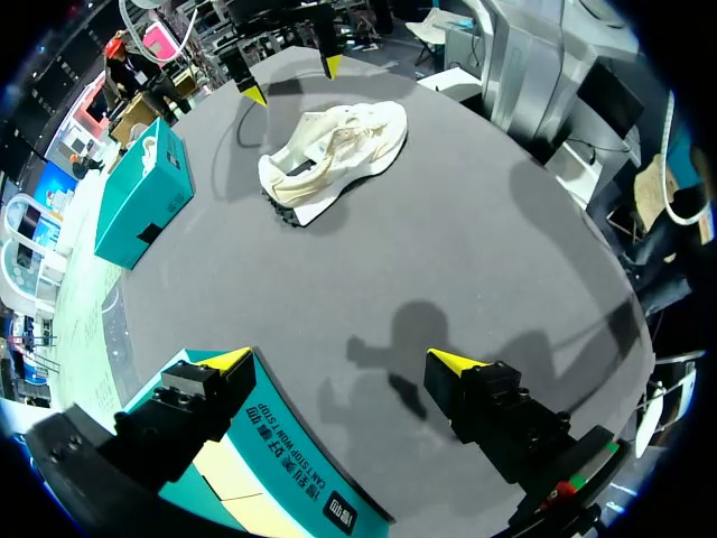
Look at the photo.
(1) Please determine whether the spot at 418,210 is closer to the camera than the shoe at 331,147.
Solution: no
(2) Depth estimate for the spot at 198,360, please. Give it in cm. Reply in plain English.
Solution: The z-distance from the camera to the spot at 198,360 is 20.2 centimeters.
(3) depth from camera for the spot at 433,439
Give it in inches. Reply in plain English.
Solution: The range from the camera to the spot at 433,439 is 9.6 inches.
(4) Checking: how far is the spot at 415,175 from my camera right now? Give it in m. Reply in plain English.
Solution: Along the camera's viewing axis, the spot at 415,175 is 0.361 meters out.
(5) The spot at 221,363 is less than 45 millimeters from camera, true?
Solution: no
